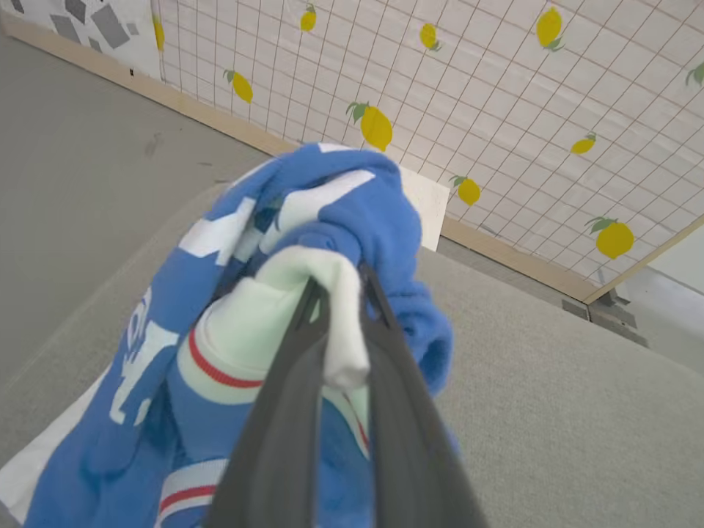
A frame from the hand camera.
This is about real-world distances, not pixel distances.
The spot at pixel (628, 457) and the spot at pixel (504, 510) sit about 13 cm from each other.
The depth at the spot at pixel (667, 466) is 30 cm.
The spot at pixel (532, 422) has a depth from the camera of 29 cm.
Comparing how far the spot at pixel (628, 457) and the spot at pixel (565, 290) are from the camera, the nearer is the spot at pixel (628, 457).
